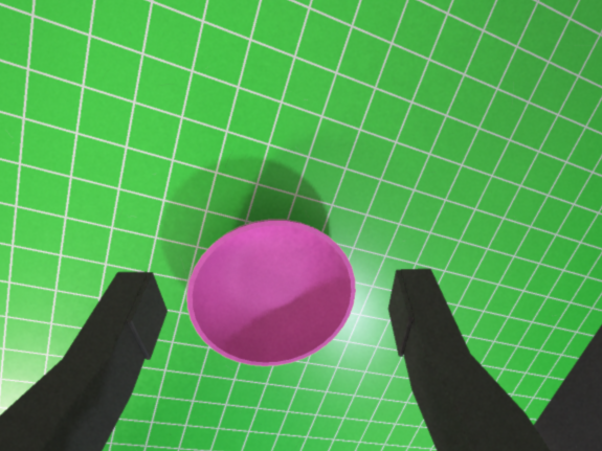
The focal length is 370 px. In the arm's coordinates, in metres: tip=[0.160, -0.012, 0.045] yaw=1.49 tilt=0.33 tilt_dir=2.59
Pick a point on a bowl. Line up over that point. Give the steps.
Bowl: at (271, 292)
Going straight down, the gripper lands at: (260, 190)
Gap right in the image ≈ 0.004 m
Gap up in the image ≈ -0.072 m
Image right, in the arm's axes = (cos(yaw), sin(yaw)) = (cos(1.49), sin(1.49)) = (0.081, 0.997)
Image up, in the arm's axes = (-sin(yaw), cos(yaw)) = (-0.997, 0.081)
Move = gap right × image right + gap up × image up = 0.004 × (0.081, 0.997) + (-0.072) × (-0.997, 0.081) = (0.072, -0.002) m
New position = tip + move = (0.160, -0.012) + (0.072, -0.002) = (0.232, -0.014) m
Distance to move = √(0.072² + (-0.002)²) = 0.072 m
Already lined up (within 0.02 m)? 0.072 ≥ 0.02, so no
